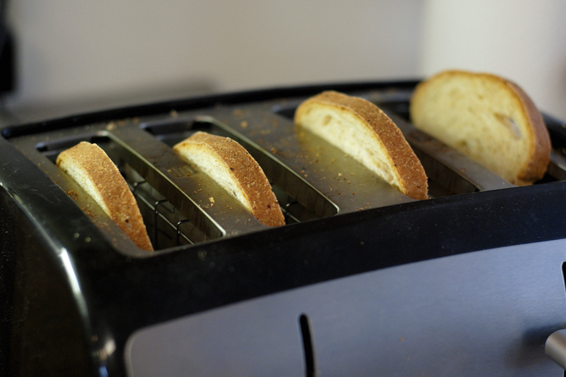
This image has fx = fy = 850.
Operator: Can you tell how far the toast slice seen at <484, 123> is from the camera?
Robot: I'd say 48.3 cm.
